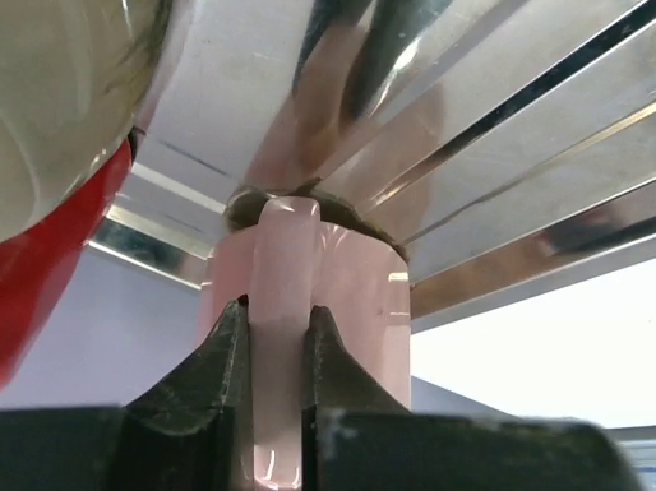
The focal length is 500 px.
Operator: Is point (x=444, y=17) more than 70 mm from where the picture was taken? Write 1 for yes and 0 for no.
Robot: 1
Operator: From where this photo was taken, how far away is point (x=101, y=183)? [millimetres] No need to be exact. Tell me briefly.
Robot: Maybe 146 mm.
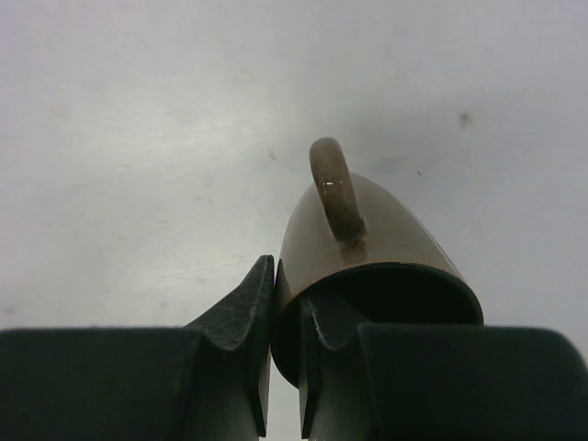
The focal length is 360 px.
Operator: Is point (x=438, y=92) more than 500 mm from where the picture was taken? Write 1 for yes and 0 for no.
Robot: 0
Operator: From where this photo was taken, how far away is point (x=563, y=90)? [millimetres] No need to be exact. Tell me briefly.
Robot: Maybe 262 mm.
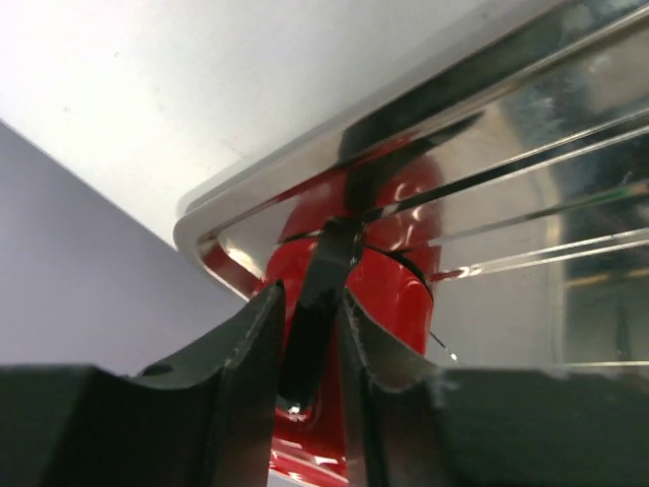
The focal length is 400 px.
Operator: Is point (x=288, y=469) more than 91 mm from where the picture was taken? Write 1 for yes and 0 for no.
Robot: 1
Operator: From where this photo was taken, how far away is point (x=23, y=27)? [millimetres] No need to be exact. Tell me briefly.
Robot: Maybe 138 mm.
